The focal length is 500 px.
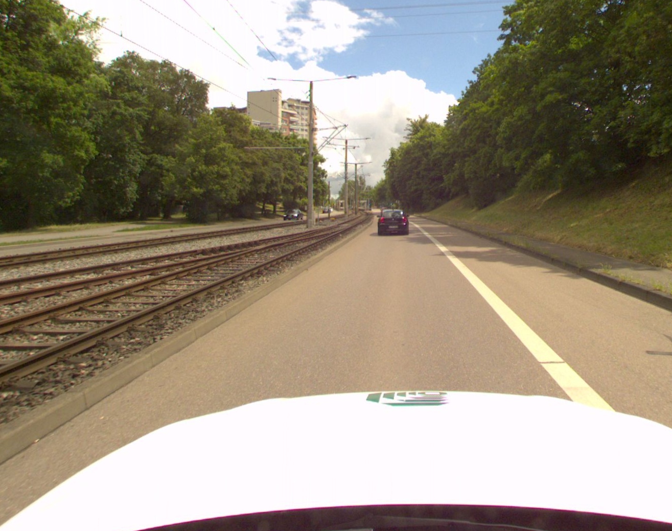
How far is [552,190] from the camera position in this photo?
30353 mm

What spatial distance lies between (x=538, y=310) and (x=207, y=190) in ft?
135

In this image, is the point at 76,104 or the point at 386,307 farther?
the point at 76,104

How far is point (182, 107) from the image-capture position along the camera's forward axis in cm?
5390

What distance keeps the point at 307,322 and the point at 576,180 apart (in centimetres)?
2136

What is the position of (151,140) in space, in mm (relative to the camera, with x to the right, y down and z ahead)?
(-20318, -14051, 57595)

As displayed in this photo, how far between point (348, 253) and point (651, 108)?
38.7 ft

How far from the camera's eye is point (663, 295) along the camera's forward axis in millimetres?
6852

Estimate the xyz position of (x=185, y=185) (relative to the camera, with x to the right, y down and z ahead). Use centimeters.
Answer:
(-1271, -702, 4455)

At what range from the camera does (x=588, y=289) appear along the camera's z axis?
852 centimetres

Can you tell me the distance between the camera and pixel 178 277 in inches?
460

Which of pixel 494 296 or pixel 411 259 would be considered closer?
pixel 494 296

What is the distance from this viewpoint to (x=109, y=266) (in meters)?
13.4

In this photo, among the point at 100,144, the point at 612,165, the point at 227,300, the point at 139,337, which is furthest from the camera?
the point at 100,144

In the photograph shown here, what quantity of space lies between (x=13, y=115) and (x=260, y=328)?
30622 millimetres

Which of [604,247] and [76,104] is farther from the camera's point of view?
[76,104]

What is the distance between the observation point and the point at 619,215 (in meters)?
16.0

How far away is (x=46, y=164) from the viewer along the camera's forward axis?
30765mm

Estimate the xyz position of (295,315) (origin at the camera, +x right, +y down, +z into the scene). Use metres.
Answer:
(-0.52, 0.67, 7.29)

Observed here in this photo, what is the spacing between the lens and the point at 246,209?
59.7 meters

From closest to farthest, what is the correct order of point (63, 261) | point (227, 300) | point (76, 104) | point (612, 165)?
point (227, 300) → point (63, 261) → point (612, 165) → point (76, 104)

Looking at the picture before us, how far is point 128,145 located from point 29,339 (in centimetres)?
4237

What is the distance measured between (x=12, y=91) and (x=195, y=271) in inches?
969
